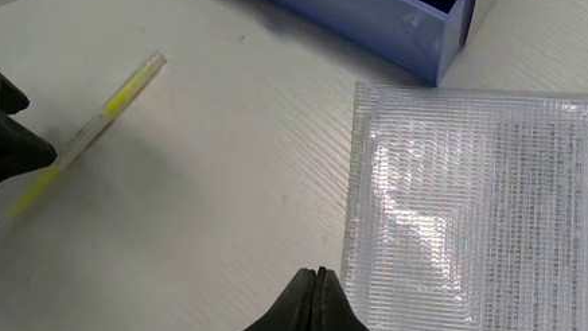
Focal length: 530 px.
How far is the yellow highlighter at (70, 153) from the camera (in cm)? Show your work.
Real size ≈ 14.7 cm
Edges: (10, 218), (163, 55)
Size in the image = √((163 − 10)² + (218 − 55)²) = 224 px
Distance = focal length × real size ÷ size in the image = 530 × 14.7 ÷ 224 = 34.8 cm
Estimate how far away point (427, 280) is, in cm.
29.9
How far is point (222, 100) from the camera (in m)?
0.338
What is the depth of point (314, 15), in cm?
32.8
